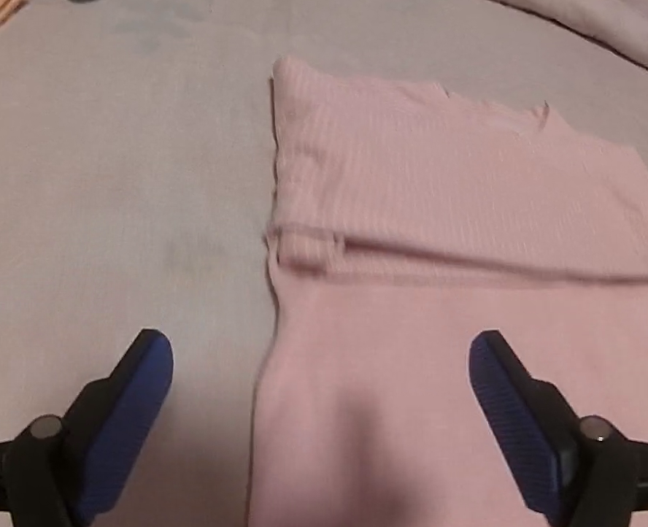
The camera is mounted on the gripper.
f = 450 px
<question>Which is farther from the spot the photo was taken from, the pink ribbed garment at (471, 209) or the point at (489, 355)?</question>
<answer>The pink ribbed garment at (471, 209).</answer>
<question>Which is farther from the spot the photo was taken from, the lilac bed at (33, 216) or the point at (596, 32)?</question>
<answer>The point at (596, 32).</answer>
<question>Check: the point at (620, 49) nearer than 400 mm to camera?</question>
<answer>No.</answer>
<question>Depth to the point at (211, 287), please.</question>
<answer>212 mm.</answer>
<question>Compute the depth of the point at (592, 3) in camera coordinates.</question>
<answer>510 mm.</answer>
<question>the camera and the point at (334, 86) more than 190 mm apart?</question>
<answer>Yes.</answer>
